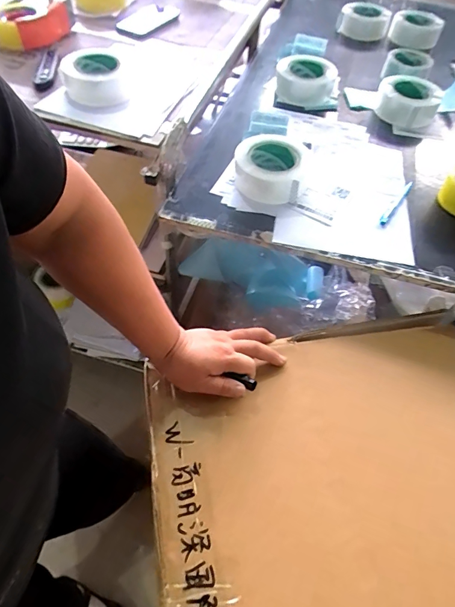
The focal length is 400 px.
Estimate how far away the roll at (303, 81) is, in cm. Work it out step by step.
Opposite edges: (276, 81), (337, 81)
Real size ≈ 13.7 cm
Size in the image = 337 − 276 = 61 px
Depth = focal length × real size ÷ size in the image = 400 × 13.7 ÷ 61 = 89.8 cm
